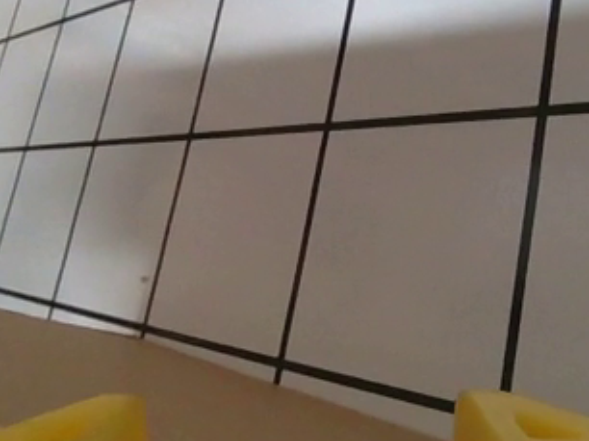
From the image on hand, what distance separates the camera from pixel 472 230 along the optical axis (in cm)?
26.2

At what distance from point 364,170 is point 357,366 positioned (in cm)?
7.6

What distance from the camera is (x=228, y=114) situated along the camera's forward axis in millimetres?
378

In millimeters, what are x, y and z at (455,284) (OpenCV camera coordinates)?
(55, 21, 262)

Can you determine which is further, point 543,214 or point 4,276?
point 4,276

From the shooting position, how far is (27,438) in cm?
8.0

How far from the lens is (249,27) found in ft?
1.256

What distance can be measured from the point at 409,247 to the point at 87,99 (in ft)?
0.955

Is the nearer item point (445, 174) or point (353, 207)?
point (445, 174)

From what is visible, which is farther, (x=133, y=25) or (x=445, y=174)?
(x=133, y=25)

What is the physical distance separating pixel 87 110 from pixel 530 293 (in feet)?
1.102

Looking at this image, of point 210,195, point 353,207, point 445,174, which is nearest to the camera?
point 445,174

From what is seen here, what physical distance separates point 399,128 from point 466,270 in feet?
0.218

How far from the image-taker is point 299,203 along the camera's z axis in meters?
0.326

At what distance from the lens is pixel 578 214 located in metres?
0.236

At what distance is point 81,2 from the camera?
0.540m

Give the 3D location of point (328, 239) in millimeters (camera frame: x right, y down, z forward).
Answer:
(14, 7, 309)

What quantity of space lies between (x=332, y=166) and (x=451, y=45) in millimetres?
70

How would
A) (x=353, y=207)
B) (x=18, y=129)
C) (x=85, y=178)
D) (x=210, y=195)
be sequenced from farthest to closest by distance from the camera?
(x=18, y=129)
(x=85, y=178)
(x=210, y=195)
(x=353, y=207)

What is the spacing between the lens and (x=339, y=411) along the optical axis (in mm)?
266

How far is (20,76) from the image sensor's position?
1.927ft

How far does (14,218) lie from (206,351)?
0.804 feet

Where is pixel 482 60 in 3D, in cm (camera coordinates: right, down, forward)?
(6.9, -5.9, 27.5)
